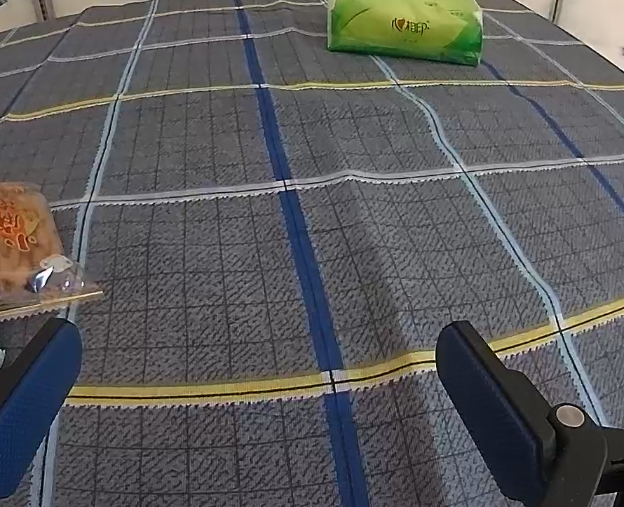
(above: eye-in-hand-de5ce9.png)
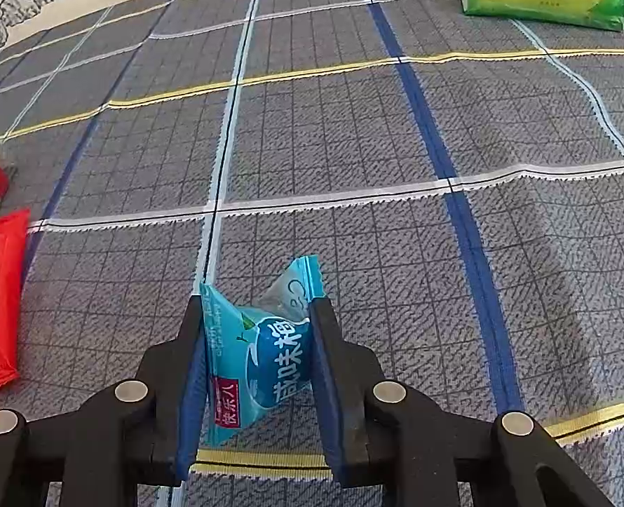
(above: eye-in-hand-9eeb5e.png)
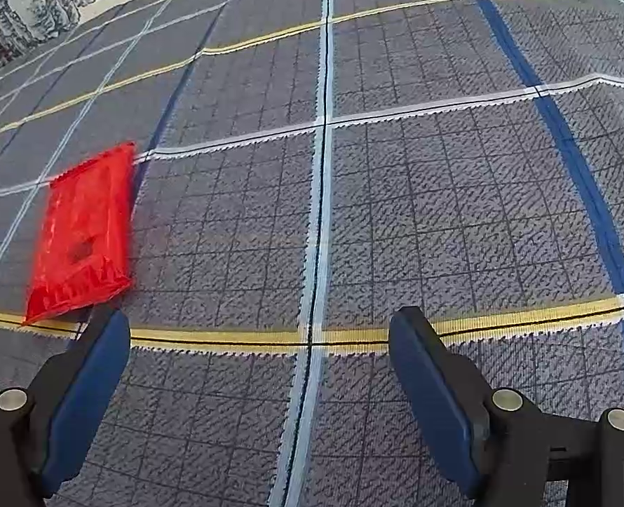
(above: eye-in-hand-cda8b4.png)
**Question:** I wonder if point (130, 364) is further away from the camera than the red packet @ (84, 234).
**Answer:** no

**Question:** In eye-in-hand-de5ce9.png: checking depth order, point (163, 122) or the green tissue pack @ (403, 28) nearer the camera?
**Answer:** That's point (163, 122).

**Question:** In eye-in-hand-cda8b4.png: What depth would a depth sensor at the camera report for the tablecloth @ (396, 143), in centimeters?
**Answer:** Approximately 17.7 cm.

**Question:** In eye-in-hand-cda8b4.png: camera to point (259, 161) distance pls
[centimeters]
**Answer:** Roughly 19.6 cm from the viewpoint.

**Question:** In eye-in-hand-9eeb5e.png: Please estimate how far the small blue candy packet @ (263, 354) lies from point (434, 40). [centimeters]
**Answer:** approx 24.3 cm

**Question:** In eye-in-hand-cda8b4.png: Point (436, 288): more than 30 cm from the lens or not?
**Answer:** no

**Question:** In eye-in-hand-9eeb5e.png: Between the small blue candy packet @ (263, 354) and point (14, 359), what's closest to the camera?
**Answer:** The nearer one is the small blue candy packet @ (263, 354).

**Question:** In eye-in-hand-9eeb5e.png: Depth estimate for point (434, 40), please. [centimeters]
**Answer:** I'd estimate 25.5 cm.

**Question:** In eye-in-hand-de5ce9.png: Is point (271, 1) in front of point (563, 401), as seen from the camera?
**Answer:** no

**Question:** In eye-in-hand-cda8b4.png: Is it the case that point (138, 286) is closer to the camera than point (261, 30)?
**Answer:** yes

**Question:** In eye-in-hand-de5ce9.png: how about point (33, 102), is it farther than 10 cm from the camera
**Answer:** yes

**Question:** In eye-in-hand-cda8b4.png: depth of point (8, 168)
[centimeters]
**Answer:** Its depth is about 29.4 cm.

